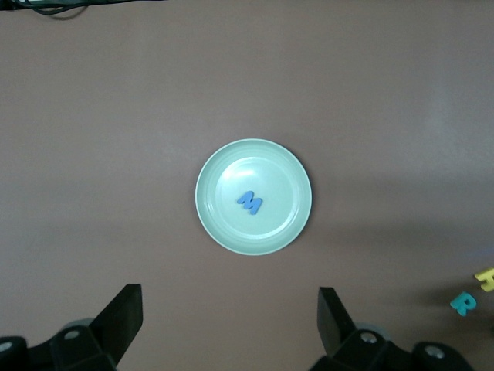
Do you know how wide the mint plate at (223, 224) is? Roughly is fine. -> approximately 0.20 m
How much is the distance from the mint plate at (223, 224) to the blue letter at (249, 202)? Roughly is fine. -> approximately 0.06 m
